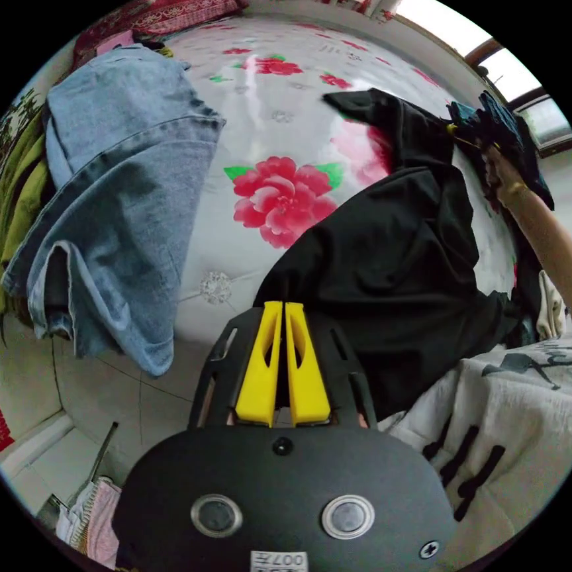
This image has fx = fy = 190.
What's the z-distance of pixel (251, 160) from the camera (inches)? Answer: 9.2 in.
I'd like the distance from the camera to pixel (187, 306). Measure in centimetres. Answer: 19.7 cm.
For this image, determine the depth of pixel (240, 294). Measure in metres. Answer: 0.207 m.
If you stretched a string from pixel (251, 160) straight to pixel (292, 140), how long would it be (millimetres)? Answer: 78 mm.
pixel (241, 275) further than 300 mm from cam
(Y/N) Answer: N.
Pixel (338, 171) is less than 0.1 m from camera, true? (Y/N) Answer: N.
